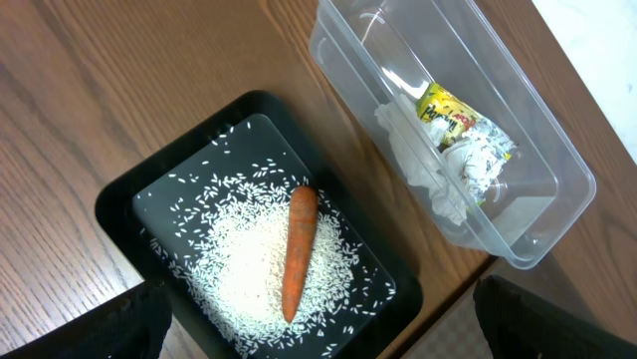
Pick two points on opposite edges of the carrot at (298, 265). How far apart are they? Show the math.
True size ≈ 12.5 cm
Opposite edges: (294, 316), (305, 187)
Size in pixels = sqrt((305 - 294)^2 + (316 - 187)^2) = 129 px
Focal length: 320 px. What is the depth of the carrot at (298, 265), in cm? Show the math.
Distance from the camera = focal length * true size / size in pixels = 320 * 12.5 / 129 = 31.0 cm
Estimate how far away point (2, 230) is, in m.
0.278
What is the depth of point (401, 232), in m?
0.364
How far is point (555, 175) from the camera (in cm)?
33.8
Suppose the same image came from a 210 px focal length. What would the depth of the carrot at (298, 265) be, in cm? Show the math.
Distance from the camera = focal length * true size / size in pixels = 210 * 12.5 / 129 = 20.3 cm
